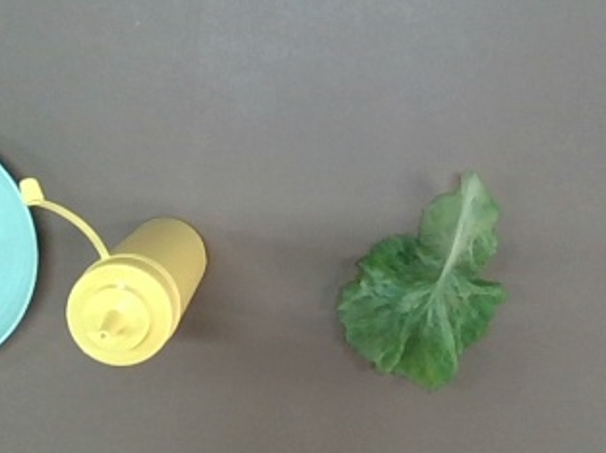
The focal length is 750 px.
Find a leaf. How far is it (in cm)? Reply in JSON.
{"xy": [419, 302], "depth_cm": 58.0}
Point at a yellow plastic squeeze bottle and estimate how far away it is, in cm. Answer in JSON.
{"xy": [130, 299], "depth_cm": 42.1}
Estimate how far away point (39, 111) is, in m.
0.58
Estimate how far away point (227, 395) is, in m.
0.61
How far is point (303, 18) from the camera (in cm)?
56.7
